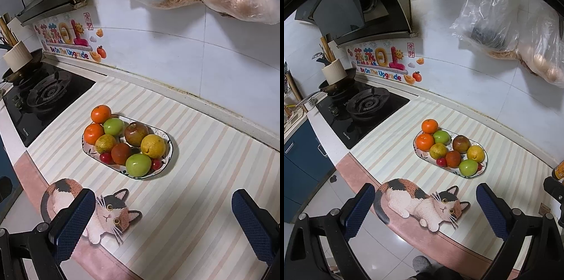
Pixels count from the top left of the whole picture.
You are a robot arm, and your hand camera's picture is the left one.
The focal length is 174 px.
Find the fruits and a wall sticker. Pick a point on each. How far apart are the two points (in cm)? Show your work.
Fruits: at (135, 134), depth ≈ 43.4 cm
Wall sticker: at (69, 41), depth ≈ 68.1 cm
Offset across the image ≈ 64.4 cm
Depth offset = 68.1 − 43.4 = 24.7 cm
Straight-line distance = √(offset across the image² + depth offset²) = √(64.4² + 24.7²) = 69.0 cm
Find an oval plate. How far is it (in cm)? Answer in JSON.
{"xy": [166, 159], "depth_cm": 43.2}
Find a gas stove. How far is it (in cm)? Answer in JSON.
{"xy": [47, 94], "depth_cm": 64.9}
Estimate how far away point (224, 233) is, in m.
0.34
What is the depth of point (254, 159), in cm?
43.4
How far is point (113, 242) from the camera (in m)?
0.34
